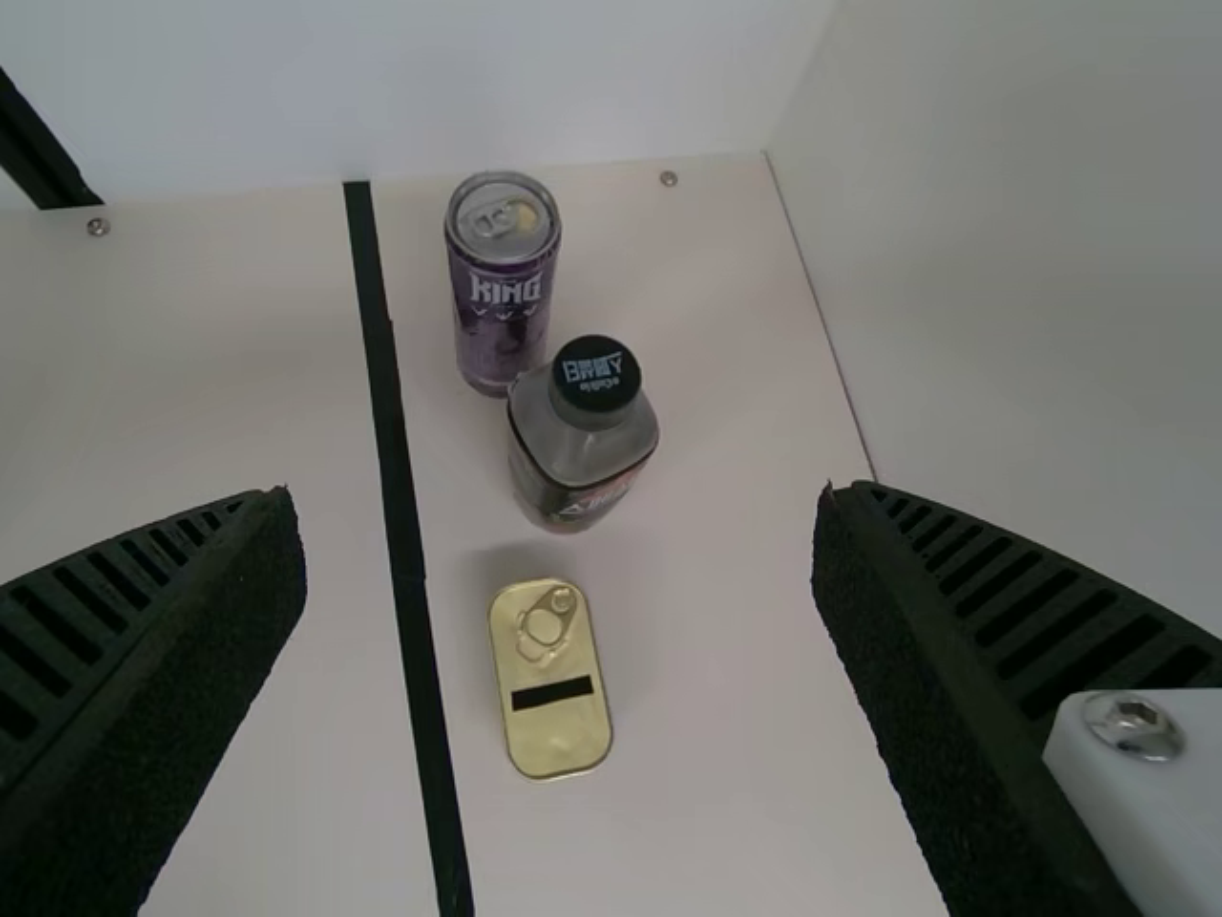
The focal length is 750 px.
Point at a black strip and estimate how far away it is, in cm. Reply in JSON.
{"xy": [447, 849], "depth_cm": 39.9}
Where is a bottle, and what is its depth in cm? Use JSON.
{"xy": [583, 421], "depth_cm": 32.7}
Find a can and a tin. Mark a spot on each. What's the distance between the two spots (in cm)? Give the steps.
Can: at (503, 218), depth: about 36.2 cm
Tin: at (548, 677), depth: about 39.5 cm
Gap in the image plane: about 23.1 cm
Depth gap = 39.5 - 36.2 = 3.3 cm
Total distance = sqrt(gap in the image plane^2 + depth gap^2) = sqrt(23.1^2 + 3.3^2) = 23.3 cm
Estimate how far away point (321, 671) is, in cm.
42.1
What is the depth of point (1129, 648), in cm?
7.5
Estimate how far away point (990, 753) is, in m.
0.065
